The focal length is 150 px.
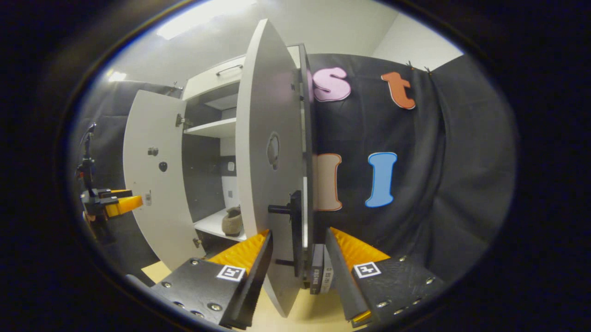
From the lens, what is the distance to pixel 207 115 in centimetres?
59.4

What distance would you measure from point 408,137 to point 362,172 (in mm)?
308

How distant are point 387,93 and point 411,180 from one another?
0.485 metres

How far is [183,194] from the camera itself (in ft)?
1.509

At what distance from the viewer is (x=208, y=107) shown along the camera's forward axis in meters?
0.589

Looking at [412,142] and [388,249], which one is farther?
[388,249]

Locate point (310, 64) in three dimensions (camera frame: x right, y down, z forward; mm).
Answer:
(72, -629, 589)

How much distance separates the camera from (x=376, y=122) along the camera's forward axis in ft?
1.827

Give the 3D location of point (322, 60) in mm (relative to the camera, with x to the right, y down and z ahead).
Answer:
(134, -662, 574)

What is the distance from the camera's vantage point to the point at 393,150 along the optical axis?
556 mm

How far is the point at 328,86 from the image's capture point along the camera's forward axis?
1.923 feet

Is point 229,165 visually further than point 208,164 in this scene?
Yes

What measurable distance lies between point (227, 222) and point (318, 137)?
53.1cm

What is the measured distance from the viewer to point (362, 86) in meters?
0.548

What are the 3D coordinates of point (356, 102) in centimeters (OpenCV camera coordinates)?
(26.9, -34.3, 56.5)

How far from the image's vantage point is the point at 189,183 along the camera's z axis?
1.656ft

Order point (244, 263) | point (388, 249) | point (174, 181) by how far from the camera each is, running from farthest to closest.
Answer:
point (388, 249) → point (174, 181) → point (244, 263)

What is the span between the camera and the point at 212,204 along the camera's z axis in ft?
2.161

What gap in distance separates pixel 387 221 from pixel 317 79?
0.870 metres

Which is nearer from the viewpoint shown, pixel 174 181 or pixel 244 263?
pixel 244 263

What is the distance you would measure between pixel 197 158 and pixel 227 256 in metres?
0.636

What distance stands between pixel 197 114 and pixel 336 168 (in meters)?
0.693

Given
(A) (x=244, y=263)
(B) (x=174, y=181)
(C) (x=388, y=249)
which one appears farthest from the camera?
(C) (x=388, y=249)
